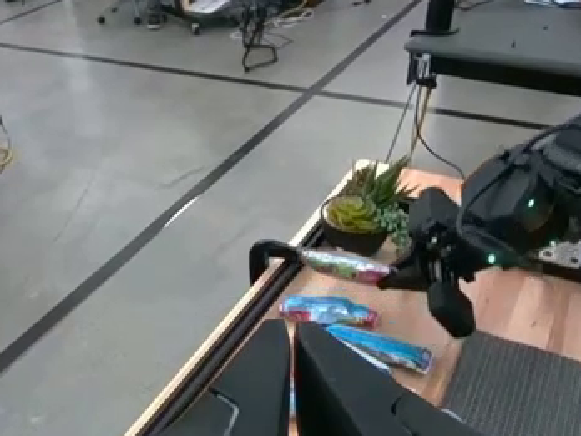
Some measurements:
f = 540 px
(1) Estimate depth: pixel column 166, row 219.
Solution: Around 232.4 centimetres.
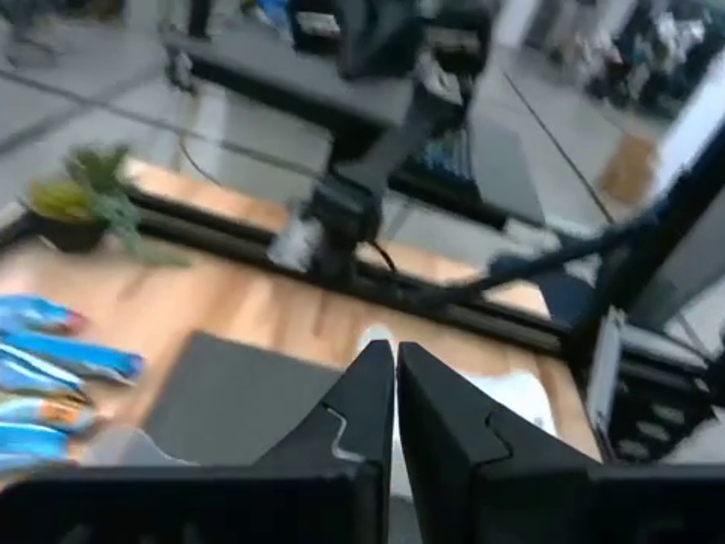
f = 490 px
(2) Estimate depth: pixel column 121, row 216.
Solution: Around 57.2 centimetres.
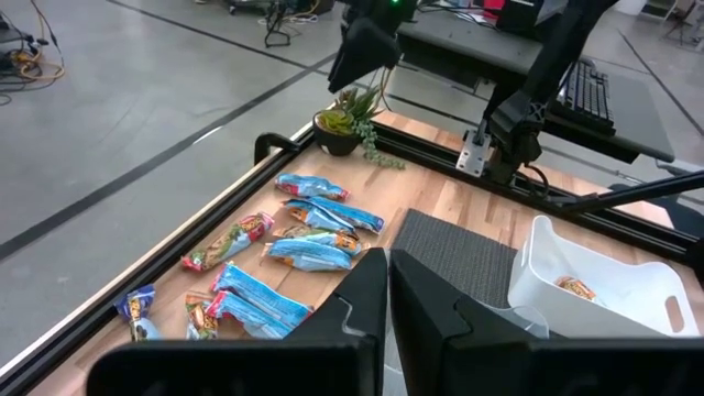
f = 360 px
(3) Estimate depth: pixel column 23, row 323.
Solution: Around 116.7 centimetres.
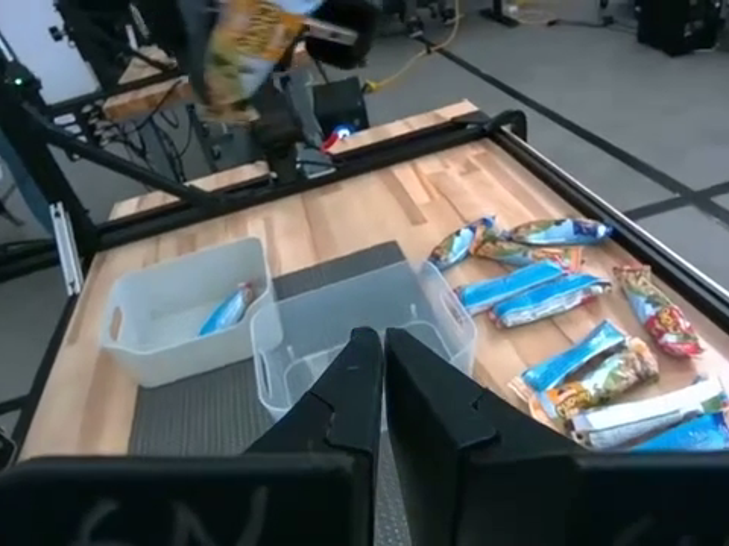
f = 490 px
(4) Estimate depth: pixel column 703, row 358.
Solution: Around 45.8 centimetres.
